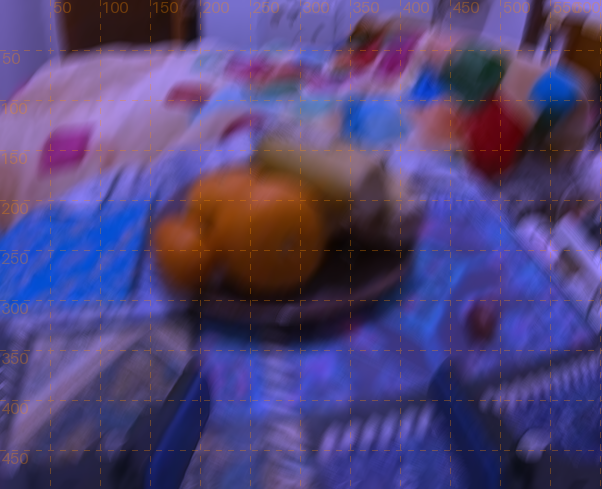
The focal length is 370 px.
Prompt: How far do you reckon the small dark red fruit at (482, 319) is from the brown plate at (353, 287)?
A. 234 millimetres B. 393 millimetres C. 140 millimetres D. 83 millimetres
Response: D

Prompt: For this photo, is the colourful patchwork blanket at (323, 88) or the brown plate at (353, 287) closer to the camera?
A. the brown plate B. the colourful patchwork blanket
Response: A

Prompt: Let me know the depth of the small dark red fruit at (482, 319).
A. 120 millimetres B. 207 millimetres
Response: B

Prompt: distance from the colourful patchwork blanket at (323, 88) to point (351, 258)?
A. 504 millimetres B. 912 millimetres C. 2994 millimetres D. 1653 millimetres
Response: A

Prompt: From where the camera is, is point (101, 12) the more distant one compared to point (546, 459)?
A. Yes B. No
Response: A

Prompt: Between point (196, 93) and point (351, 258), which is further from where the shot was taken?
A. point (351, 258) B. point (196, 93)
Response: B

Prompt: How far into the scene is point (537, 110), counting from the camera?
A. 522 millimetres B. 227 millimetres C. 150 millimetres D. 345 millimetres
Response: A

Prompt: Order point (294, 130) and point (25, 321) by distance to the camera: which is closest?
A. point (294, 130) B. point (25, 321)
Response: B

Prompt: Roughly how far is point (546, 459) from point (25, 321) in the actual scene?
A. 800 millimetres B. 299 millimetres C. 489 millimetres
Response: B

